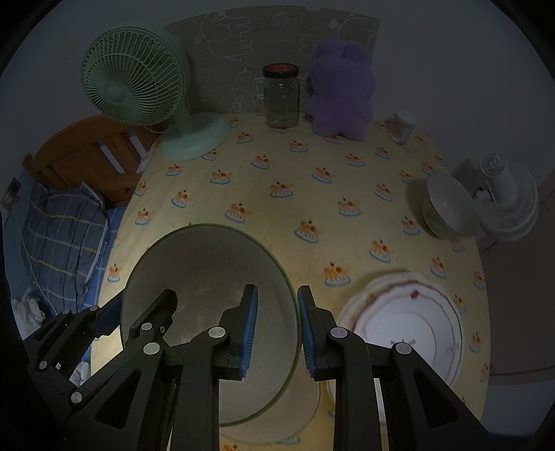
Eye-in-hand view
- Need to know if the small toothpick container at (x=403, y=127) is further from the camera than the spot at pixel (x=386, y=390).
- Yep
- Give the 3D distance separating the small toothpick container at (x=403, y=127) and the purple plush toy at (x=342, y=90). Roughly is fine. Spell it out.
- One hundred sixty-eight millimetres
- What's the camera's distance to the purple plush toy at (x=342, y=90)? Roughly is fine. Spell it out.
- Three hundred twenty millimetres
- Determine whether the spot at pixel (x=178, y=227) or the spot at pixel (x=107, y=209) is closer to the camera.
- The spot at pixel (x=178, y=227)
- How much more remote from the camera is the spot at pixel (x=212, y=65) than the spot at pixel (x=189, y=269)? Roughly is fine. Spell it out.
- Two hundred thirteen millimetres
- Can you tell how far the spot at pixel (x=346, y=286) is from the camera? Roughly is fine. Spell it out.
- Two hundred seventy-four millimetres
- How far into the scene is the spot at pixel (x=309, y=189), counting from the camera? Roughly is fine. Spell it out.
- Three hundred forty-seven millimetres
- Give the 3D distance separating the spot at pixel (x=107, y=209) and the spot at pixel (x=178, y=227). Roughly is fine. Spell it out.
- Seven hundred twenty millimetres
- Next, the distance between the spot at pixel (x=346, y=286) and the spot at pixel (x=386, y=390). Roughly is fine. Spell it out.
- Two hundred twenty-three millimetres
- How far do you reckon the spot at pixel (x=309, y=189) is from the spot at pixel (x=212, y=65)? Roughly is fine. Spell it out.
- Three hundred sixty-nine millimetres
